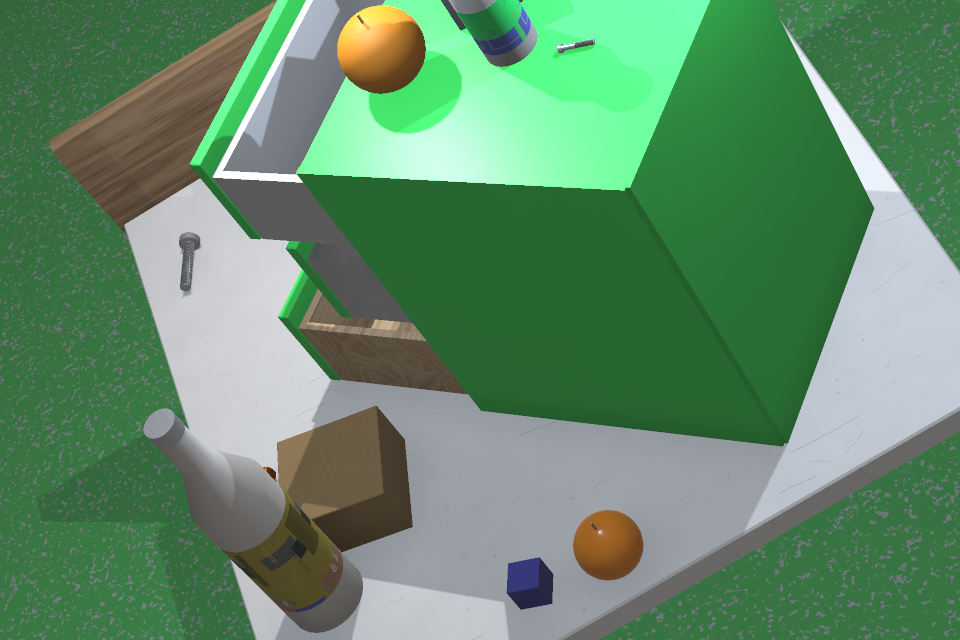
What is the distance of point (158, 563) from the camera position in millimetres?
3235

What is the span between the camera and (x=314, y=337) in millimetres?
2232

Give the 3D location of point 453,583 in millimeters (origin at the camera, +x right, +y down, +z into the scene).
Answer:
(-24, 239, 2091)

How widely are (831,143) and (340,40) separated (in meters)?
0.454

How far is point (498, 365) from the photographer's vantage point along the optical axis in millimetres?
2101

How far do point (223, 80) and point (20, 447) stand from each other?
1.152 m

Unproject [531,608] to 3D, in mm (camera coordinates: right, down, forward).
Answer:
(46, 255, 2037)

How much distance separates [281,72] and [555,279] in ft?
1.146

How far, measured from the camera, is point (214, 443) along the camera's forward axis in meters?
2.328

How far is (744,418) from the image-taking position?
2.004 meters

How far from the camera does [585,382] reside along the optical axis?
2062 millimetres

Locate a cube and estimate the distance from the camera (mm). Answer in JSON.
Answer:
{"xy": [530, 583], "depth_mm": 2015}

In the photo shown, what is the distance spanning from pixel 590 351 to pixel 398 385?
304 millimetres

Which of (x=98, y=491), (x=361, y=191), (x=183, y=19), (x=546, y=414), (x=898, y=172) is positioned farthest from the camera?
(x=183, y=19)

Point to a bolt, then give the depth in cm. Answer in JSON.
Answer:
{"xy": [574, 45], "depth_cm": 187.2}

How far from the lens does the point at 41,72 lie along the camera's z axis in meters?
4.048

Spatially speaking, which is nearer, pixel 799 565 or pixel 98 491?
pixel 799 565

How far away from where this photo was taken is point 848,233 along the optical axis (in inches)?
82.35

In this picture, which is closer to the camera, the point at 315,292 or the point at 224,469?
the point at 224,469
